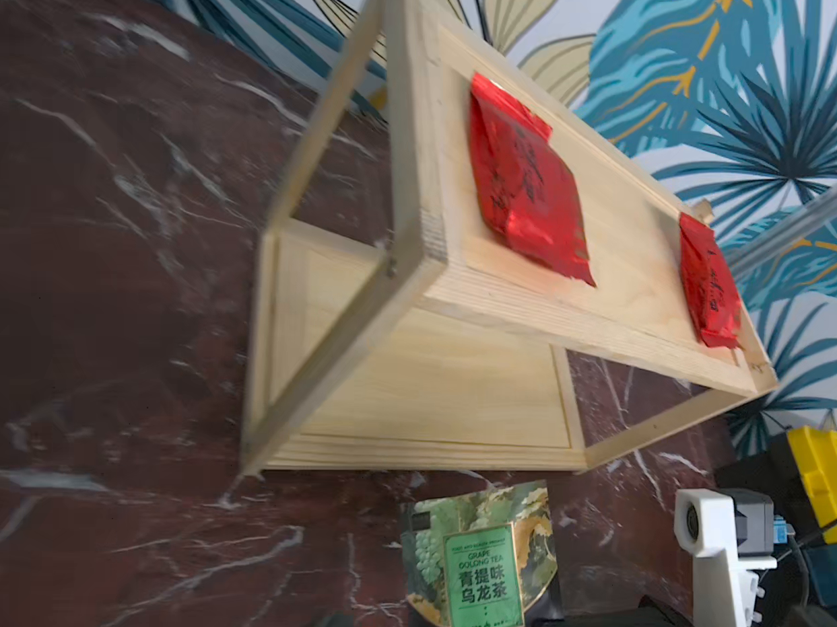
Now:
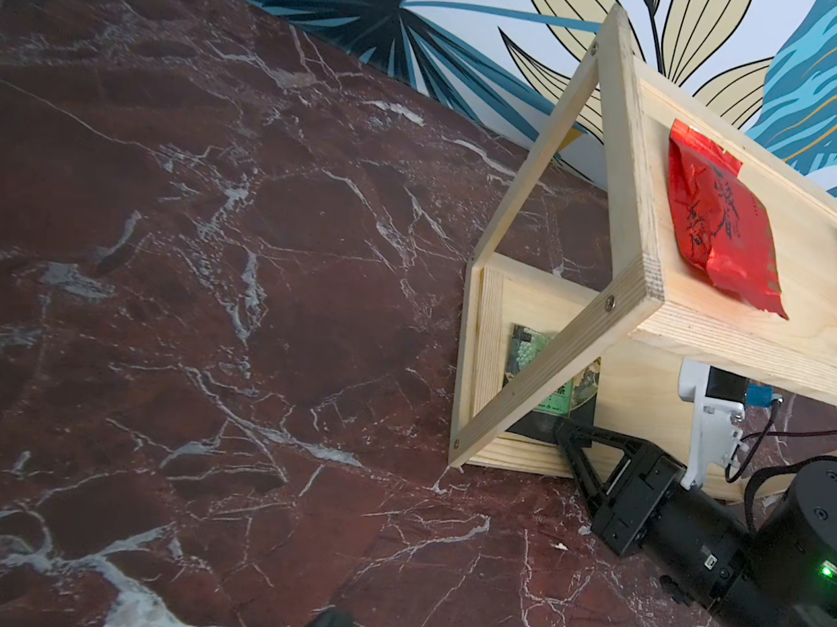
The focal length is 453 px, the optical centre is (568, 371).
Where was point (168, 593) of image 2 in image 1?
out of view
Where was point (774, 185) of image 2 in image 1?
[590, 156]
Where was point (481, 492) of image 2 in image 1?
[289, 499]
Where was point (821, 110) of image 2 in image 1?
[642, 94]
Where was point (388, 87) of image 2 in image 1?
[128, 2]
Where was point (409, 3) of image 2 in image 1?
out of view
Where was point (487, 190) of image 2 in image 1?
[284, 146]
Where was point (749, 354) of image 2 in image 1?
[558, 322]
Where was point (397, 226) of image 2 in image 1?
[151, 182]
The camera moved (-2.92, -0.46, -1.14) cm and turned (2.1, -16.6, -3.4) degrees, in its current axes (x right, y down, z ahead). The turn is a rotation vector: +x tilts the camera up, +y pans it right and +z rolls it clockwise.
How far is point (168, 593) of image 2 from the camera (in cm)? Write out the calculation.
Match in image 1: out of view, so can't triangulate
Depth ~ 23.5 cm
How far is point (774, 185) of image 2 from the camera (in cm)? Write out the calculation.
Match in image 1: (590, 156)
Lens distortion: small, but non-square pixels can throw off triangulation
Depth ~ 31.8 cm
